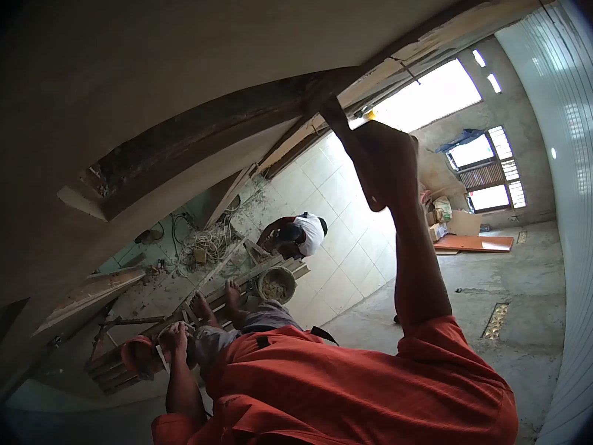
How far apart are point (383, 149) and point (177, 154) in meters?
0.255

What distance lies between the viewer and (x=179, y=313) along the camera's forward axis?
1.086m

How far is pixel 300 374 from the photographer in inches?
10.15

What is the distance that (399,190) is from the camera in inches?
10.16

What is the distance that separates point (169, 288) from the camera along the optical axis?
1937mm

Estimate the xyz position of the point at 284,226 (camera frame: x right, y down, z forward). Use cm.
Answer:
(-11.3, 4.1, 215.0)

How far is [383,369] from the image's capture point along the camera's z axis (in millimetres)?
226

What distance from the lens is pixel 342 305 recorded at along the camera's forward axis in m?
2.825

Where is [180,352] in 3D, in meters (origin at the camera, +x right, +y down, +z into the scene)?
(-0.326, 0.366, 0.505)

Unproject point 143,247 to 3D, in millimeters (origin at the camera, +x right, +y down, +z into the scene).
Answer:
(-1541, 252, 1922)

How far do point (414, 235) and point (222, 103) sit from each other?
1.019 ft

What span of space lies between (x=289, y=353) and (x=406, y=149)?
13.85 inches

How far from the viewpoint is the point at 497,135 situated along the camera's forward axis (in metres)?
2.030

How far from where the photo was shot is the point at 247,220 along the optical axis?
2429 millimetres

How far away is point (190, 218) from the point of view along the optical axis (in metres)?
2.055
